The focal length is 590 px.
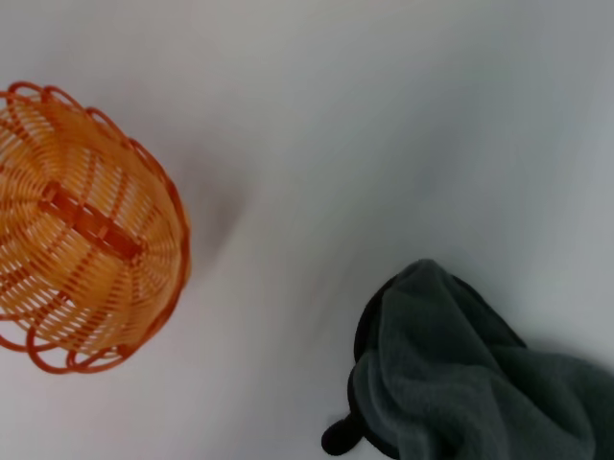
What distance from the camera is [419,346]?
0.342m

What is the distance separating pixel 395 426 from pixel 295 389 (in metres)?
0.084

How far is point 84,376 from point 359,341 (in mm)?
192

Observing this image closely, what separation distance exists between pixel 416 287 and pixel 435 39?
159 mm

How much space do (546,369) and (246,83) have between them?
0.259m

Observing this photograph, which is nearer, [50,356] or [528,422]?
[528,422]

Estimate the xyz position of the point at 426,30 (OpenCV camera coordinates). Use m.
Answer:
(0.086, -0.125, 0.384)

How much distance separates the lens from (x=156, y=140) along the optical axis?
41.5 cm

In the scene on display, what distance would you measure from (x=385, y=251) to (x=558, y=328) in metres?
0.112

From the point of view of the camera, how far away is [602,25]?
1.204 ft

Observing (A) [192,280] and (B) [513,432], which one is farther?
(A) [192,280]

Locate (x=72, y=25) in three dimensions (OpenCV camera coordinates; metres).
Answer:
(-0.157, -0.143, 0.432)

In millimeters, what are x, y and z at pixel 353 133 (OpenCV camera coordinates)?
(41, -59, 389)

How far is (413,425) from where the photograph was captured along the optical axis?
0.316 m

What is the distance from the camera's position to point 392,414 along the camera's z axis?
0.327m

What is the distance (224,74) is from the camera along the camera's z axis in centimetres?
40.7

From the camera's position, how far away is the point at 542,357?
0.351 m

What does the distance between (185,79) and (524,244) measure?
24.7 centimetres

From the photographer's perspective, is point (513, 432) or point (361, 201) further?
point (361, 201)

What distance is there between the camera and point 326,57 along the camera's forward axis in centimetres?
39.4

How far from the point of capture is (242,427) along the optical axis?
39.3 cm
